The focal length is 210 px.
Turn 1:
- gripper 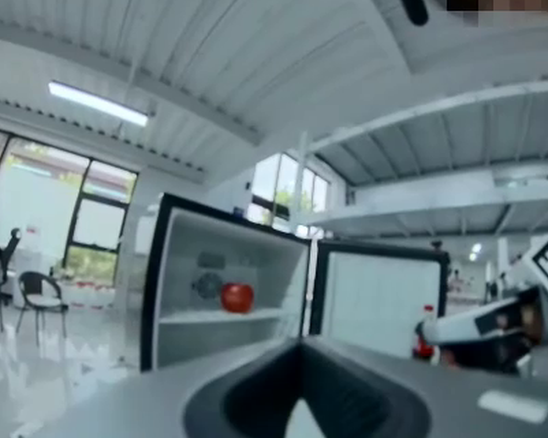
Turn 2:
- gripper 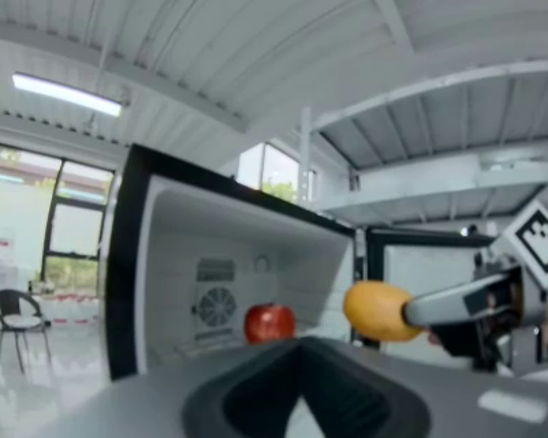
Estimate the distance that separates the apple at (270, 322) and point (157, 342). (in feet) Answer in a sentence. It's about 0.7 feet.
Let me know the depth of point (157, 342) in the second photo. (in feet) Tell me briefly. Roughly 1.0 feet from the viewpoint.
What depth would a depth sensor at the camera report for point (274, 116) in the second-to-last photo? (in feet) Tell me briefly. About 7.8 feet from the camera.
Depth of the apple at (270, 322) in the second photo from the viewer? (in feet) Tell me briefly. Around 0.9 feet.
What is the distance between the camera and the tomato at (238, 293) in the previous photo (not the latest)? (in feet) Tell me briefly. Depth: 1.5 feet.
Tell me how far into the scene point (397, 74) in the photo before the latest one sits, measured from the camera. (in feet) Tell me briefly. Roughly 4.4 feet from the viewpoint.
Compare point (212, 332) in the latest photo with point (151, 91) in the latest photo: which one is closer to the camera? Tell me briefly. Going with point (212, 332) in the latest photo.
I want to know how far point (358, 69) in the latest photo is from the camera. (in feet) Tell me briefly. Looks like 4.9 feet.
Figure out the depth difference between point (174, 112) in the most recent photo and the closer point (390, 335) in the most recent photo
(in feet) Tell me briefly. Close to 7.1 feet.
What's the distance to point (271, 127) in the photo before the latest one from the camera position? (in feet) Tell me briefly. Around 8.5 feet.
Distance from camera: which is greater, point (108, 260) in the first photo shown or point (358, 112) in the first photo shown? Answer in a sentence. Point (108, 260) in the first photo shown is further.
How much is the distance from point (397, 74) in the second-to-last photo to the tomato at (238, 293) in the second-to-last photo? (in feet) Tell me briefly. 6.5 feet or so.
